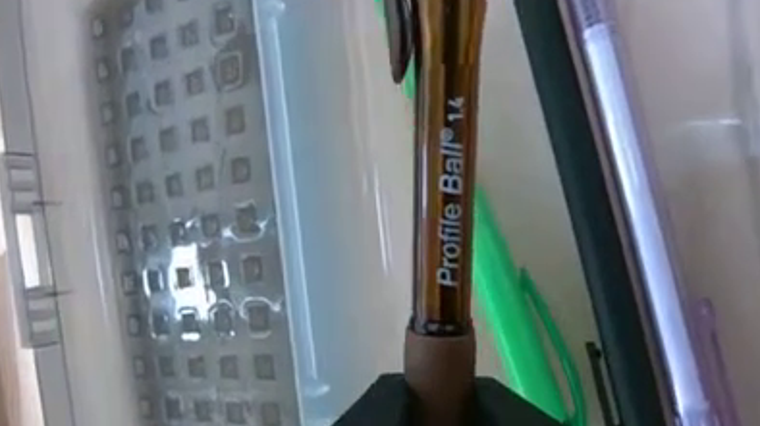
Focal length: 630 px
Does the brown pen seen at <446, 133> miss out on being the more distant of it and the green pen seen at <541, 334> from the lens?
Yes.
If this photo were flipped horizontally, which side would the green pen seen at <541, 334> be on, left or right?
Left.
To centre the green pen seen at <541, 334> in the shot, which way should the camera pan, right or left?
Right.
